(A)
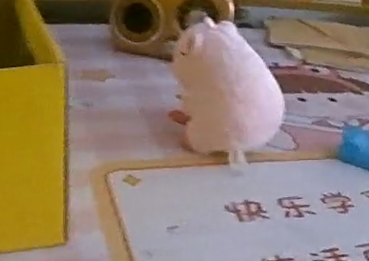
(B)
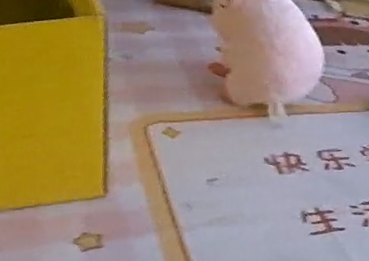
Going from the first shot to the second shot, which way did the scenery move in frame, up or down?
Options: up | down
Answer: up
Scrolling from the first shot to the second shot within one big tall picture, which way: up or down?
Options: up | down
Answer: down
